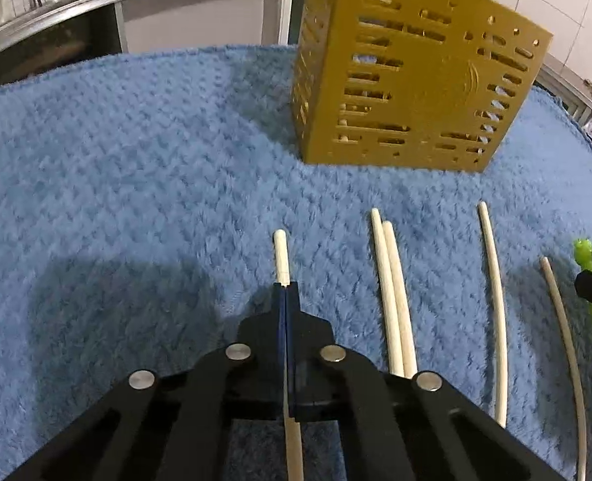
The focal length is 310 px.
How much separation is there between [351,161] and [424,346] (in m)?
0.119

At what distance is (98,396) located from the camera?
0.321 feet

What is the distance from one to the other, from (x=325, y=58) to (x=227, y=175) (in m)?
0.086

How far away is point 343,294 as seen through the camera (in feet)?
0.467

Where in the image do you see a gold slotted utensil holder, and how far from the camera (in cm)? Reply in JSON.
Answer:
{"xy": [409, 69], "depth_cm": 13.6}

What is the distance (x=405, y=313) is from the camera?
0.443ft

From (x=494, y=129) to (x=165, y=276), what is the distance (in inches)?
9.06

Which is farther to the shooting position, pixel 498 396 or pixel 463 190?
pixel 463 190

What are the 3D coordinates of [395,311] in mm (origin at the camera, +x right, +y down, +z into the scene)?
(47, 33, 136)

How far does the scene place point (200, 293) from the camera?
0.132m

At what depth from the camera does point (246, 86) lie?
23.1 centimetres

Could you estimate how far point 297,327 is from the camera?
95 mm

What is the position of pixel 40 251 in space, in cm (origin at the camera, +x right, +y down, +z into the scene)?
(-14.2, 1.0, 12.7)

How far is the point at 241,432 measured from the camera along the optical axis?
0.102 m

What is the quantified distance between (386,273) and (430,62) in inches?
4.48

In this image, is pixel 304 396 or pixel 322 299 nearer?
pixel 304 396

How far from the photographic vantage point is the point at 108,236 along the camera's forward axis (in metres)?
0.140
